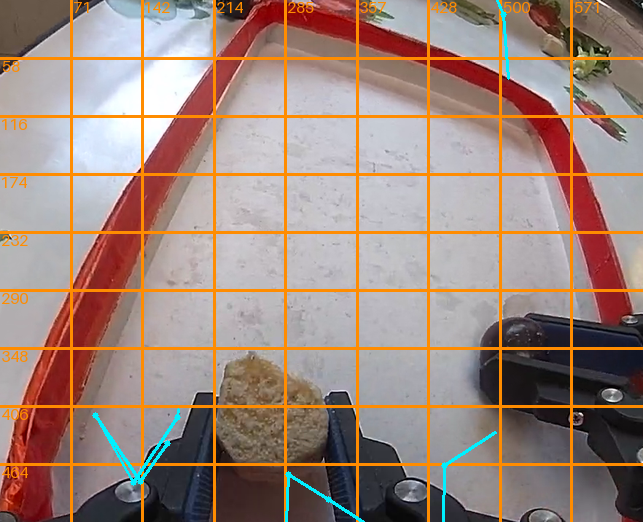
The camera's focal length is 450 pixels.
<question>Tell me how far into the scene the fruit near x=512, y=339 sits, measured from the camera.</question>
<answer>Estimated at 148 mm.</answer>
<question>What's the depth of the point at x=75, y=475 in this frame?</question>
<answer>Roughly 102 mm from the viewpoint.</answer>
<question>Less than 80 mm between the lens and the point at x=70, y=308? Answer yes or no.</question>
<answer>no</answer>
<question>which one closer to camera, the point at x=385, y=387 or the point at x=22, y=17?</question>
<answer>The point at x=385, y=387, by the look of it.</answer>
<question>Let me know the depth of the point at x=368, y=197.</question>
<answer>199 mm, roughly.</answer>
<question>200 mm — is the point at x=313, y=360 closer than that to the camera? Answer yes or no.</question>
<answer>yes</answer>
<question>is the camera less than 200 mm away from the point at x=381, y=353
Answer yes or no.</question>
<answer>yes</answer>
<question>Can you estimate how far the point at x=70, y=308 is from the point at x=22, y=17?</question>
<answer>roughly 1844 mm</answer>
